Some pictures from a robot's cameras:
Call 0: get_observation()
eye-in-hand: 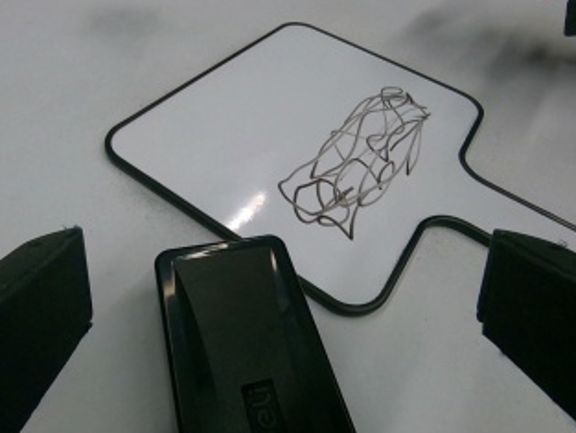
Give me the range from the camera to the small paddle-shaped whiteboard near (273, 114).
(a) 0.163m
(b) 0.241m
(b)
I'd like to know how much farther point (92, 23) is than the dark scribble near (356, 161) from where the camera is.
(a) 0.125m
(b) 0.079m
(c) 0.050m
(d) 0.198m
(c)
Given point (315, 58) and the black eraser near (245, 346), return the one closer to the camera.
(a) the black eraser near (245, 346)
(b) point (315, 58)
(a)
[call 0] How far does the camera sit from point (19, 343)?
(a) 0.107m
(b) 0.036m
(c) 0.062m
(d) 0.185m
(c)
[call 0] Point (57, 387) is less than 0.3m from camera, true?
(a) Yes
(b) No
(a)
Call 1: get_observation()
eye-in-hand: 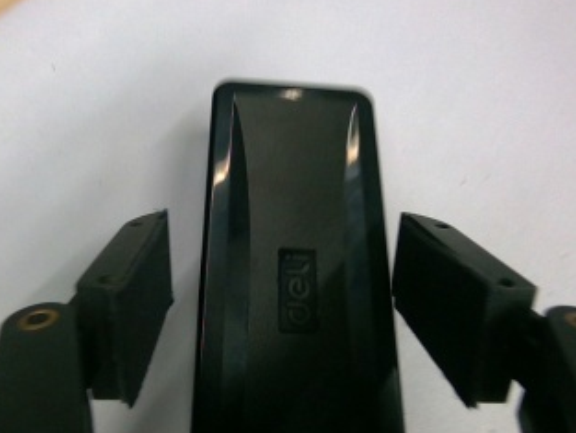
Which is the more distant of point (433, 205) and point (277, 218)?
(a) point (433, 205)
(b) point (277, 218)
(a)
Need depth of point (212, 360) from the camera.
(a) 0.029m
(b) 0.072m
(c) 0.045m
(b)
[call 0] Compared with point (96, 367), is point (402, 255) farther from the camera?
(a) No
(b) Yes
(b)
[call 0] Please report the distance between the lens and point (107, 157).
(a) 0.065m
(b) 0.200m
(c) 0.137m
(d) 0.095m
(b)
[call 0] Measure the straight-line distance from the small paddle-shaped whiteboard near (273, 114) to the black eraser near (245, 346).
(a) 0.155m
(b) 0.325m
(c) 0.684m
(a)
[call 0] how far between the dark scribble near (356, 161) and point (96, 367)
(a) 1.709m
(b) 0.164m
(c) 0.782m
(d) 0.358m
(b)
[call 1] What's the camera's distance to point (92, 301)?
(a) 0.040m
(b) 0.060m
(b)
